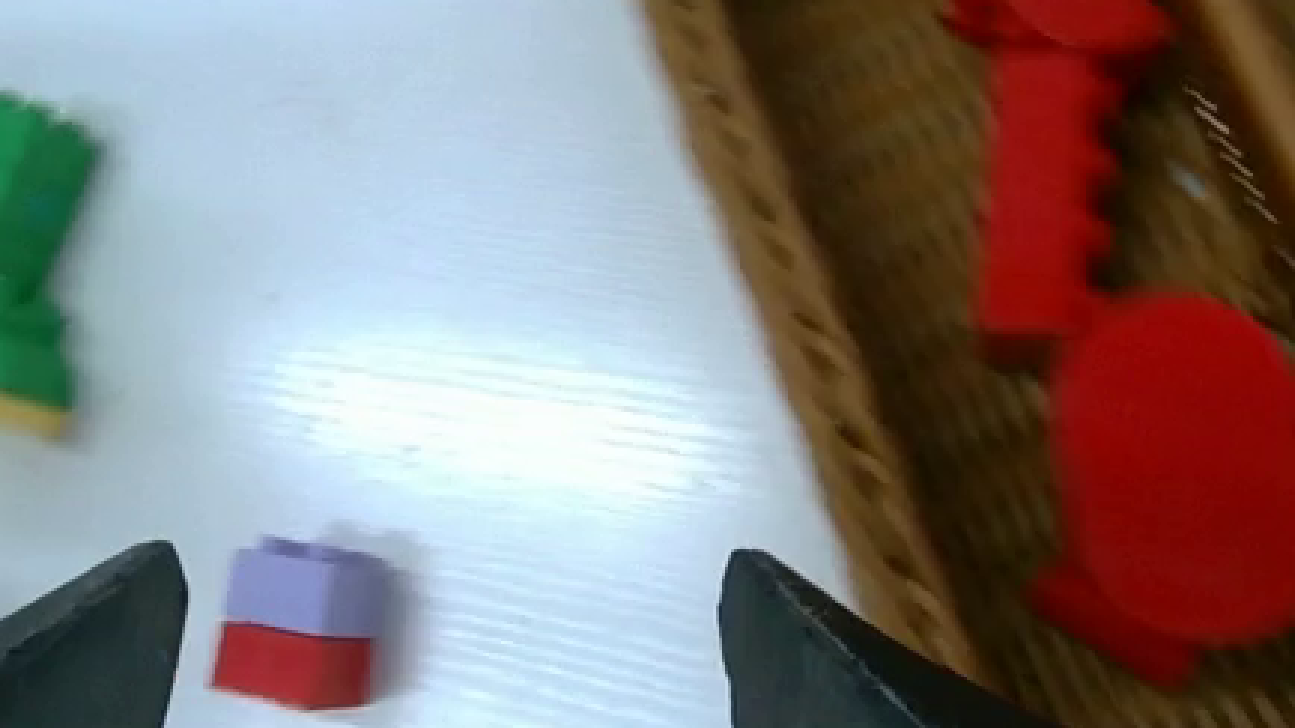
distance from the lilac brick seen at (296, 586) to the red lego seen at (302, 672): 0.9 inches
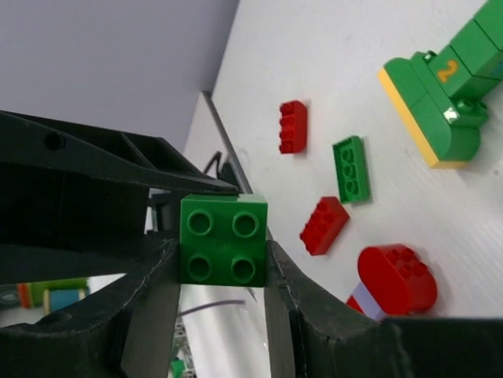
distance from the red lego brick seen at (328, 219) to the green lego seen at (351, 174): 2.1 inches
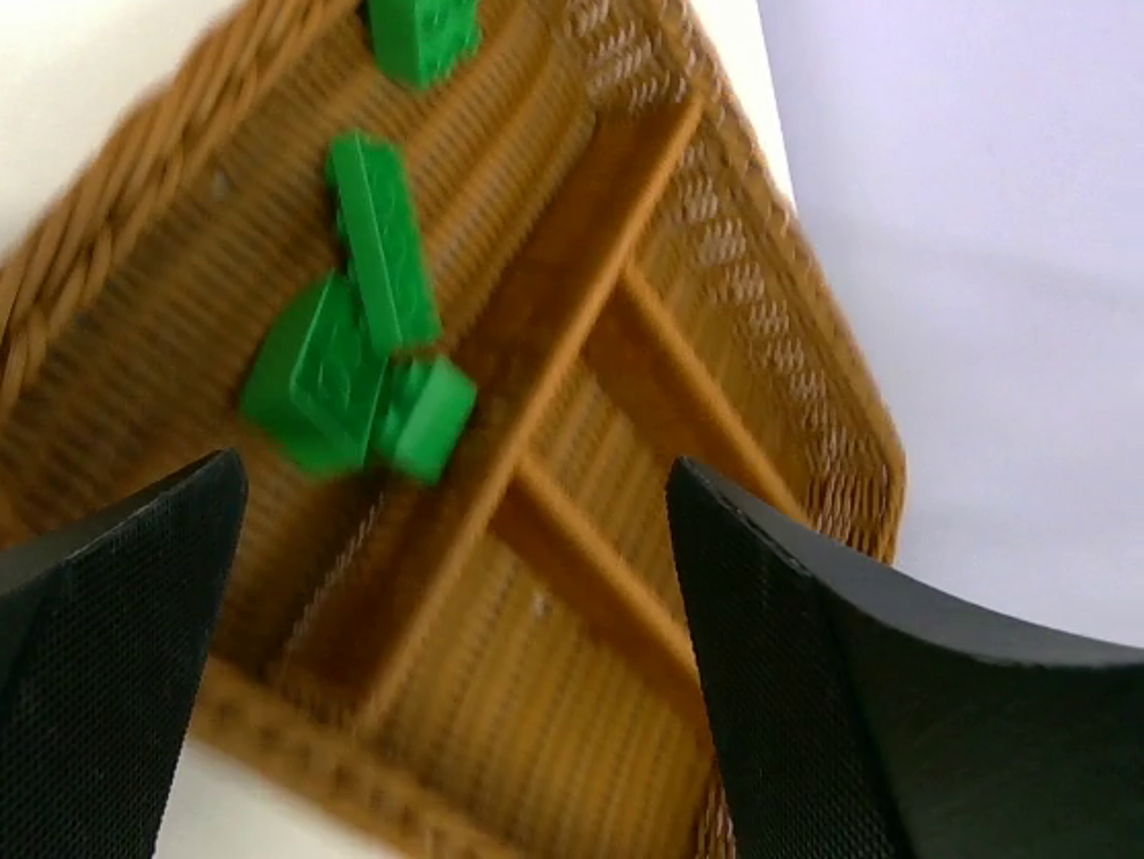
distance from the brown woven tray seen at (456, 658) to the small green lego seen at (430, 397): 4.0 inches
